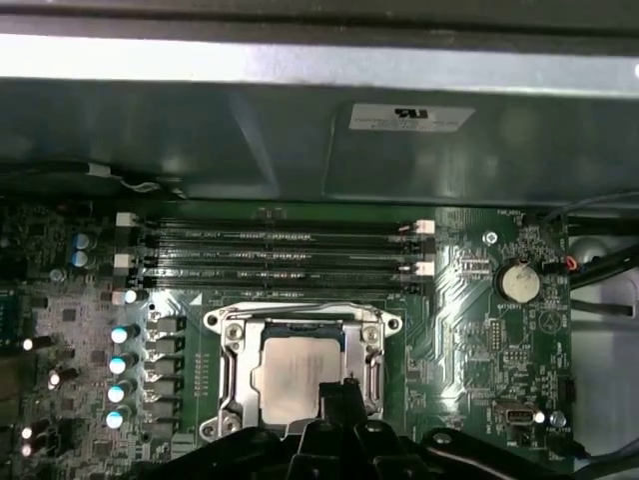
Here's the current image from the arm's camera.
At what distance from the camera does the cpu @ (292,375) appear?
About 7.7 inches.
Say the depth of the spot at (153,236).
About 8.0 inches.
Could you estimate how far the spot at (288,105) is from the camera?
About 3.8 inches.
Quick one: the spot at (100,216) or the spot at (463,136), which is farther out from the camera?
The spot at (100,216).
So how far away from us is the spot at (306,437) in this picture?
About 4.0 inches.
